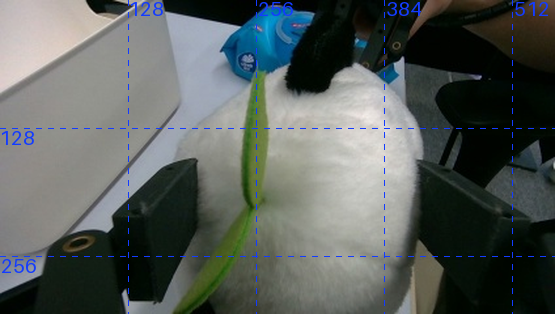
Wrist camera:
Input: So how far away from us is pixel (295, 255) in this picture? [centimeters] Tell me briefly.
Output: Approximately 7.4 centimetres.
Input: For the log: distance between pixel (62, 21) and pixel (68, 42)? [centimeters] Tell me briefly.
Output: They're about 2.6 centimetres apart.
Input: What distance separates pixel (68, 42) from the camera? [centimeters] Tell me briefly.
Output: I'd say 38.3 centimetres.
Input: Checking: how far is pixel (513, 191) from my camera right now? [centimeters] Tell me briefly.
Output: I'd estimate 115.8 centimetres.
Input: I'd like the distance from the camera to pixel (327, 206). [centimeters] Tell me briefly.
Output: It's roughly 7.5 centimetres from the lens.
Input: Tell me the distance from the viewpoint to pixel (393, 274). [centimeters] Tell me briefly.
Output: Around 8.0 centimetres.
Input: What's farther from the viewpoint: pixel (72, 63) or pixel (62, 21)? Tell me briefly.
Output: That's pixel (62, 21).
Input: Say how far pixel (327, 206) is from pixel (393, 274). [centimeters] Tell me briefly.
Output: Roughly 2.9 centimetres.
